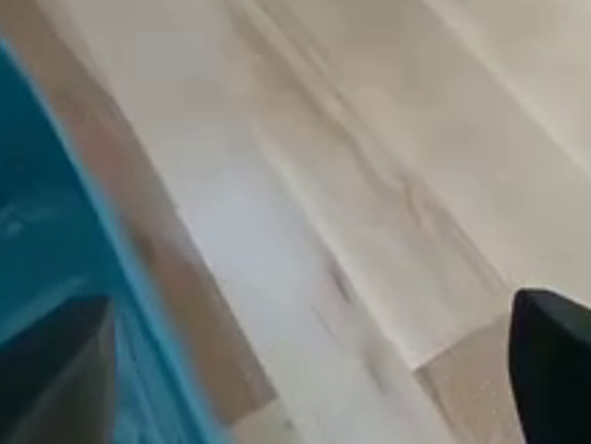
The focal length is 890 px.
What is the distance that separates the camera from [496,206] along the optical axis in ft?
1.077

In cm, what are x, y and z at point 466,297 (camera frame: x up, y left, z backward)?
(-2.6, -5.9, -31.8)

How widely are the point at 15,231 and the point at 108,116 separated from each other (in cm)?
6.7

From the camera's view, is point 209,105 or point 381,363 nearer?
point 381,363

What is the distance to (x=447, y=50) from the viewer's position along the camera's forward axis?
1.187ft

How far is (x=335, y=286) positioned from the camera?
0.334m

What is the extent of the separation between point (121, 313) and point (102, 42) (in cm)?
14.3

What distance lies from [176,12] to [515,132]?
17.2 centimetres

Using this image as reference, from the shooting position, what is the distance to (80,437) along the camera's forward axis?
8.9cm

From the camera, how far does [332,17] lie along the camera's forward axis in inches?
15.18

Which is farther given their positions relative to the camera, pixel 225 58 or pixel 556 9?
pixel 225 58

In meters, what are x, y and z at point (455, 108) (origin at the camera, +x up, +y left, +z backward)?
(0.045, -0.062, -0.350)

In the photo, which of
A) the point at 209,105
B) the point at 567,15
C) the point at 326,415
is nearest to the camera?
the point at 326,415

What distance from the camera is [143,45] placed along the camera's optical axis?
0.412 m

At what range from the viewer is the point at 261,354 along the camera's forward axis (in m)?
0.331

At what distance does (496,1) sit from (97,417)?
309mm

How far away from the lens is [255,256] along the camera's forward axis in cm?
34.9

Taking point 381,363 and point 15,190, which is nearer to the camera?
point 381,363

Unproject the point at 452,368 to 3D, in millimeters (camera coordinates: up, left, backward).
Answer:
(-49, -53, -309)

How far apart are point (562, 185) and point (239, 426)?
14.4 cm

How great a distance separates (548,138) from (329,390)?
0.122 metres

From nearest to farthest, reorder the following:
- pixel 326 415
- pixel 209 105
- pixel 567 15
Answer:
pixel 326 415
pixel 567 15
pixel 209 105

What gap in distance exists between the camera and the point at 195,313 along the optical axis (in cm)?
34.6
